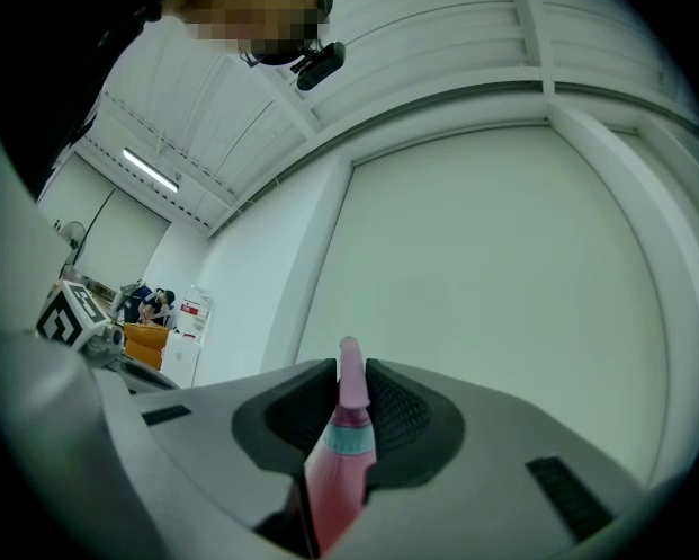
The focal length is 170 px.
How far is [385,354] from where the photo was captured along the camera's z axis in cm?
53.7

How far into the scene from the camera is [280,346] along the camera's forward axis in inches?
27.46

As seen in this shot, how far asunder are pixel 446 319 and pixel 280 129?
2.026 meters

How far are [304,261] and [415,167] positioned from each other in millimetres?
844

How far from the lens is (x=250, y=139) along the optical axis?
1365mm

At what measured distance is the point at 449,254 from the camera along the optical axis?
1.823 ft

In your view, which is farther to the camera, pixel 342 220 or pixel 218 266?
pixel 218 266

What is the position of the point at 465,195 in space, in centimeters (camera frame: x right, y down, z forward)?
(50.5, -36.9, 60.7)

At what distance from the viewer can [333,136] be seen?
3.752ft

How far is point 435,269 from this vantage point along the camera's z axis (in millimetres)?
565

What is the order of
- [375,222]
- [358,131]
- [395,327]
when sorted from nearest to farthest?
1. [395,327]
2. [375,222]
3. [358,131]

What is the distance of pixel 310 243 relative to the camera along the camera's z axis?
2.854 feet

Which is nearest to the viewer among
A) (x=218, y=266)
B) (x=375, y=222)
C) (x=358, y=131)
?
(x=375, y=222)

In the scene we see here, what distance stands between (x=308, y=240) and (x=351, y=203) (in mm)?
396

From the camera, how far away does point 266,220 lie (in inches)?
53.09

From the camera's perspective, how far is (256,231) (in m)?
1.371

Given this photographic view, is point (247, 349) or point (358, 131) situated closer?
point (247, 349)

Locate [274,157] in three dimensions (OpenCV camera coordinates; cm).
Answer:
(-85.9, -137.4, 157.9)

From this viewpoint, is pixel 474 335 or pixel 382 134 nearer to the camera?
pixel 474 335

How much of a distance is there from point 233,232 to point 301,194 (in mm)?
1514

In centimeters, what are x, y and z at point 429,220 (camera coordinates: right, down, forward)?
(34.1, -25.5, 66.1)

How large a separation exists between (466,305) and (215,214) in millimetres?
4081

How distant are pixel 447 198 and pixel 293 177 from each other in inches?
58.84
